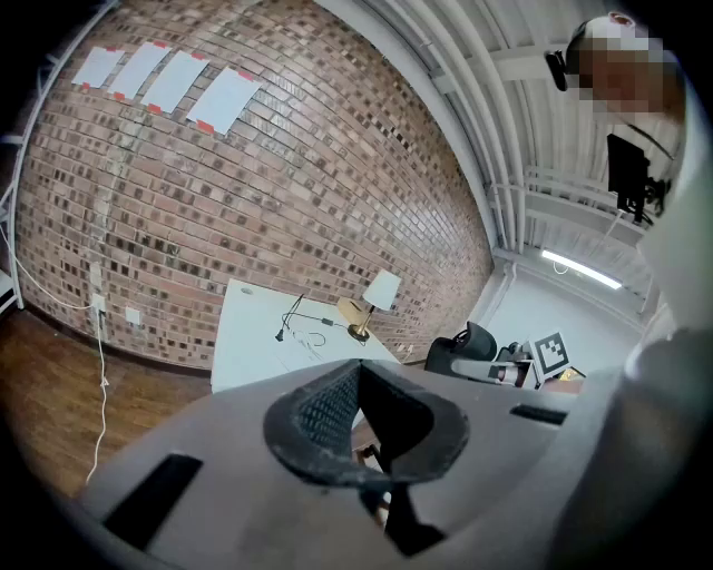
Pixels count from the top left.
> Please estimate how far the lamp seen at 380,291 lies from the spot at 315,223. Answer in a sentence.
Measured in 3D, the distance from the lamp seen at 380,291 to the spot at 315,223 is 19.3in.
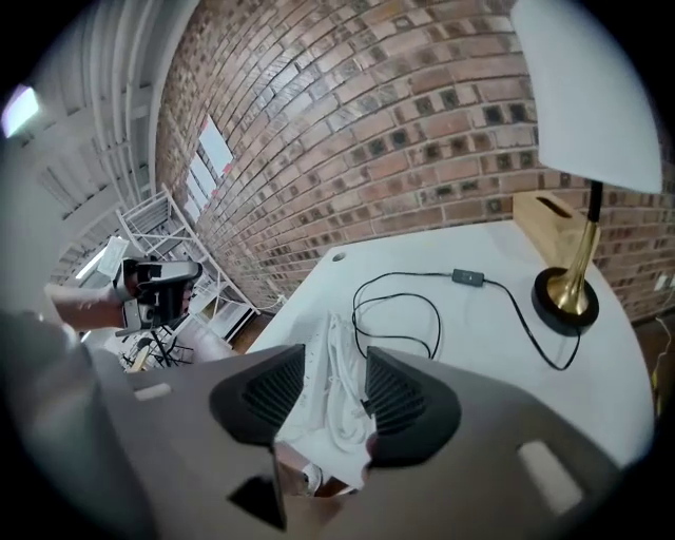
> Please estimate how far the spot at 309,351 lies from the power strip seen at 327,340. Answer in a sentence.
Measured in 3D, the distance from the spot at 309,351 to the power strip seen at 327,340 is 1.5in.
